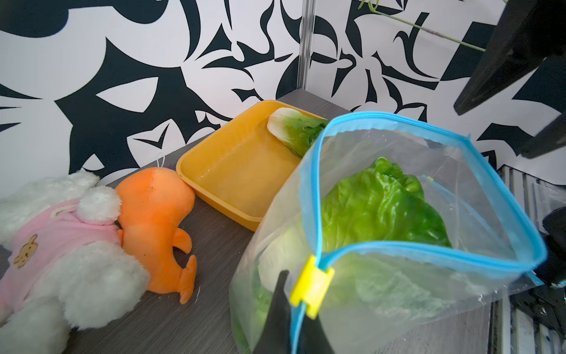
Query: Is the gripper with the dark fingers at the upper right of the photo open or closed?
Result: It appears open.
Query: What's the range from the camera to the fluffy white plush bear seen at (76, 270)? (Unit: millimetres) No need to be exact.
Result: 227
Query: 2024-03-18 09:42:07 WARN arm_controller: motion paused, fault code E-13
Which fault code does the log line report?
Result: E-13
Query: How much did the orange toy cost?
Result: The price of the orange toy cannot be determined from the photo.
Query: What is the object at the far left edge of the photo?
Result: It is a fluffy white plush toy dressed in pink.
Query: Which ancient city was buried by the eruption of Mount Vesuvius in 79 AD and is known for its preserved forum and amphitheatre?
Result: Pompeii
Query: Tell me how far into the scene the spot at pixel (377, 60) sits, measured from the camera. (Unit: millimetres) No need to be exact.
Result: 643
